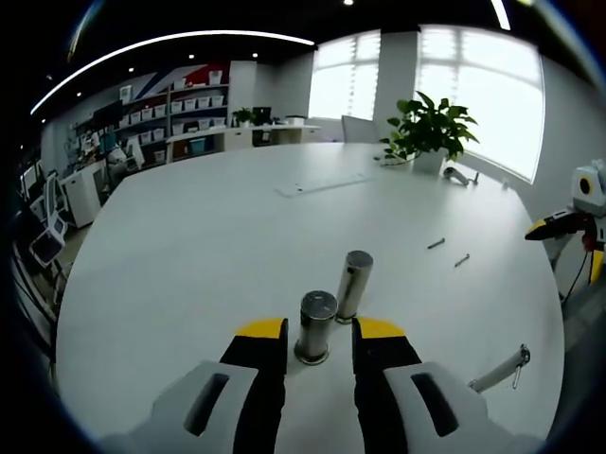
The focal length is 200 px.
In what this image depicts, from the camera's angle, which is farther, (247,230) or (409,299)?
(247,230)

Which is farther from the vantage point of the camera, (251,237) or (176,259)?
(251,237)

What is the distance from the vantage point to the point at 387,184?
50.4 cm

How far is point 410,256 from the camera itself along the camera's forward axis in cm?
24.5

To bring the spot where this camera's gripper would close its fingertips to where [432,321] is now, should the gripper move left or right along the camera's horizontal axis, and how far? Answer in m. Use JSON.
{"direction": "right", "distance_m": 0.110}

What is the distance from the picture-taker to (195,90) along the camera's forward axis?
3.206 metres

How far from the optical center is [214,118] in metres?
3.803

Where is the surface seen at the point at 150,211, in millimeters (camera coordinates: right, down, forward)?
(-330, -40, 292)

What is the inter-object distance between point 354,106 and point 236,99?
122.97 inches

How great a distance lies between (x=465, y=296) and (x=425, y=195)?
35.4 centimetres

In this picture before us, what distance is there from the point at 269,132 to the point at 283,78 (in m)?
2.099

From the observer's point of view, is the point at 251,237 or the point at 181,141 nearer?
the point at 251,237

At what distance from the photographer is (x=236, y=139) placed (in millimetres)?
2337

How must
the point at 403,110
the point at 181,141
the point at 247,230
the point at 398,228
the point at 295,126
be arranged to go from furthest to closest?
the point at 181,141 → the point at 295,126 → the point at 403,110 → the point at 398,228 → the point at 247,230

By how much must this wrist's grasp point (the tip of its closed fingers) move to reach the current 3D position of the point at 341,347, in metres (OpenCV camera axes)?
(0.016, 0.033, 0.023)

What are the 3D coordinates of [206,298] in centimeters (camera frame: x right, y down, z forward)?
(-10.5, 6.4, 16.3)

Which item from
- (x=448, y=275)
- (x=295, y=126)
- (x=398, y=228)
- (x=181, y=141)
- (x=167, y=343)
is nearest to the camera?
(x=167, y=343)

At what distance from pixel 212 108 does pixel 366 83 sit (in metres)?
3.537

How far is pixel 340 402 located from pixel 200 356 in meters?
0.110

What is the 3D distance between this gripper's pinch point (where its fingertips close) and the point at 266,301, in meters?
0.075

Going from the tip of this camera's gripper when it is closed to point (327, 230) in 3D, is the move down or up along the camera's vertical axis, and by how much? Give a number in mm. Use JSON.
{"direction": "up", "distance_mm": 60}

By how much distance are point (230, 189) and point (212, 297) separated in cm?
28.7

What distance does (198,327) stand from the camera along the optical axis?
0.135m

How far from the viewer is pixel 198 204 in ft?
1.063

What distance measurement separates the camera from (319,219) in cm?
30.8

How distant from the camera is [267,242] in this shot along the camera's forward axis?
24.8 cm

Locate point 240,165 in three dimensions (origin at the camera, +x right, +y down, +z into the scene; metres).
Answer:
(-0.236, -0.202, 0.562)
